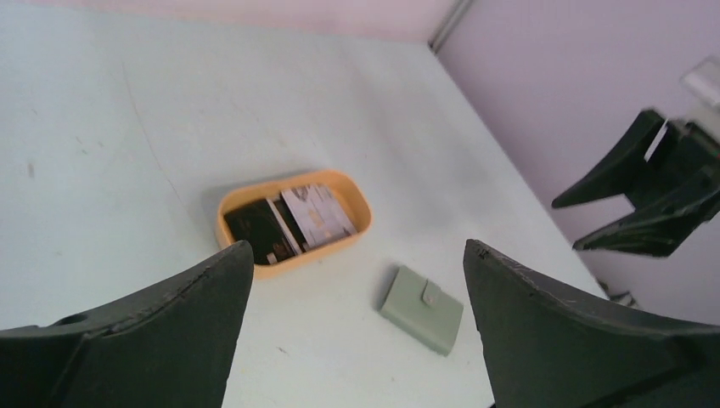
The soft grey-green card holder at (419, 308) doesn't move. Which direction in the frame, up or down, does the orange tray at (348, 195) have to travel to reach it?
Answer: down
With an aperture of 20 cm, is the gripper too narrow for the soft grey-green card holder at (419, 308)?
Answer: no
